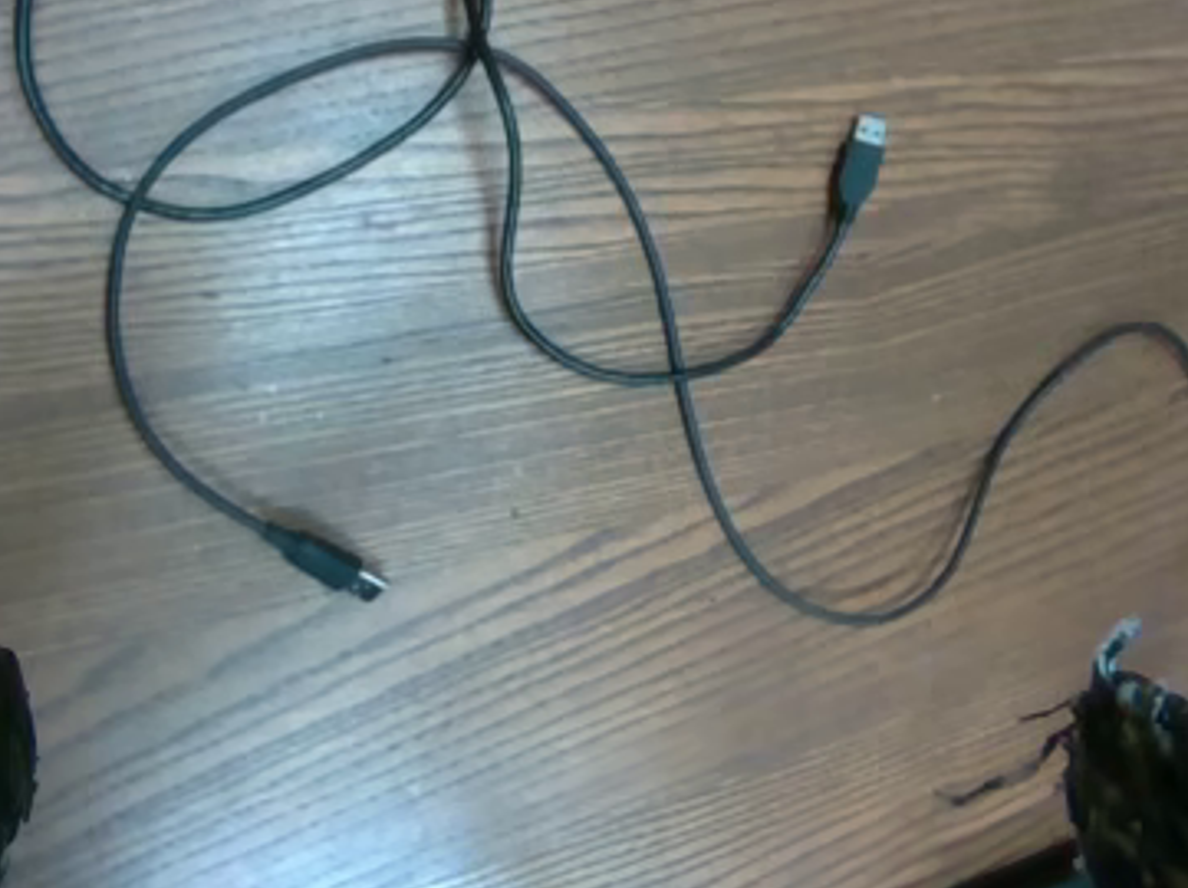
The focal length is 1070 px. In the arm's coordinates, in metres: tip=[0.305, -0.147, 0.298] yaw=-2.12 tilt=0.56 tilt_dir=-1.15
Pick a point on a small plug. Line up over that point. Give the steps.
Small plug: at (310, 550)
Where the gripper would land: (274, 423)
Gap right in the picture ≈ 0.012 m
Gap up in the picture ≈ -0.045 m
Picture right, in the arm's axes = (cos(yaw), sin(yaw)) = (cos(-2.12), sin(-2.12)) = (-0.522, -0.853)
Picture up, in the arm's axes = (-sin(yaw), cos(yaw)) = (0.853, -0.522)
Move = gap right × picture right + gap up × picture up = 0.012 × (-0.522, -0.853) + (-0.045) × (0.853, -0.522) = (-0.045, 0.013) m
Goal = tip + move = (0.305, -0.147) + (-0.045, 0.013) = (0.260, -0.134) m
Distance to move = √((-0.045)² + 0.013²) = 0.047 m
Lined up before the move (within 0.02 m)? 0.047 ≥ 0.02, so no
